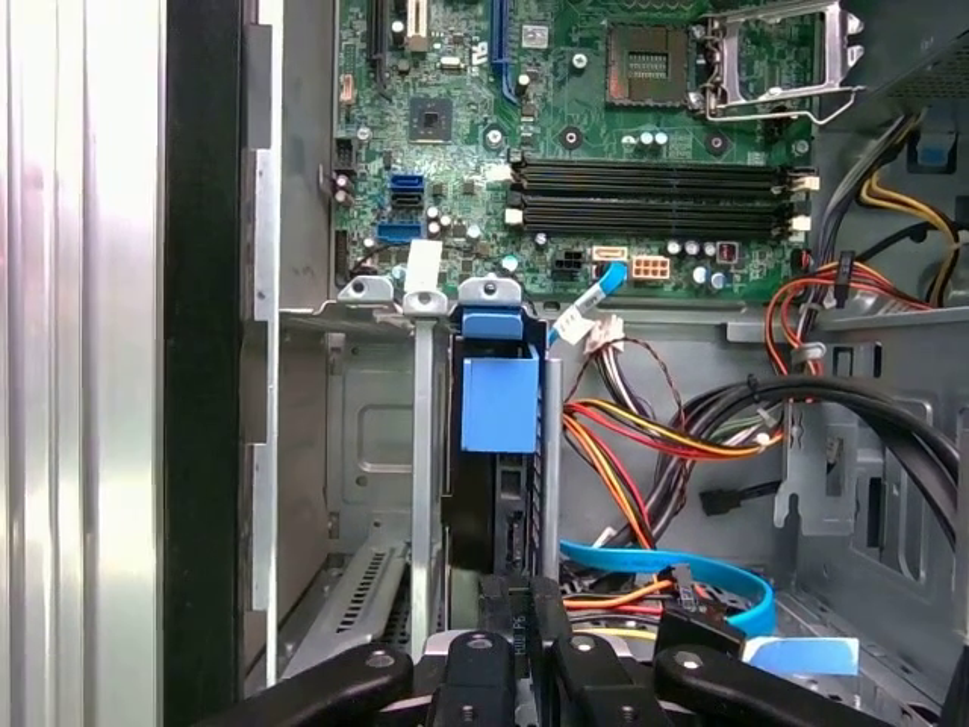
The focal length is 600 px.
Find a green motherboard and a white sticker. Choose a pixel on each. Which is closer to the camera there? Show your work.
Green motherboard: at (567, 90), depth ≈ 30.3 cm
White sticker: at (426, 250), depth ≈ 24.8 cm
Depths: 24.8 < 30.3
Closer to the camera: white sticker
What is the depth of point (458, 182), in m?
0.30
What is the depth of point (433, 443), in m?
0.17
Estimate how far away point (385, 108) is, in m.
0.30
